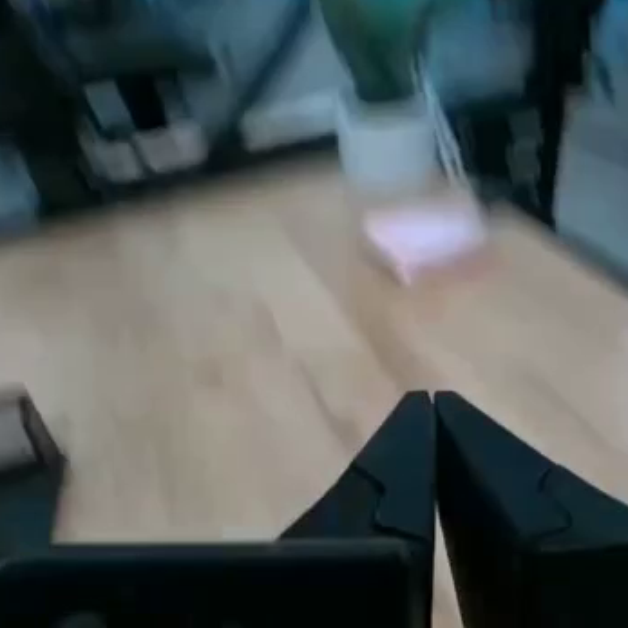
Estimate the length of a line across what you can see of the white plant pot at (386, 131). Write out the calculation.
Actual span ≈ 9.4 cm
Edges: (339, 146), (435, 146)
Span in the image = 435 - 339 = 96 px
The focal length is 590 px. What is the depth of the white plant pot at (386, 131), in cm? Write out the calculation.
Depth = focal length · actual span / span in the image = 590 · 9.4 / 96 = 57.8 cm
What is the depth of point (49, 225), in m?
0.551
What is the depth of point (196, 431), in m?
0.332
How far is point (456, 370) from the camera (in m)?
0.358
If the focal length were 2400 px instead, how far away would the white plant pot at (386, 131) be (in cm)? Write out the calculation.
Depth = focal length · actual span / span in the image = 2400 · 9.4 / 96 = 235.0 cm
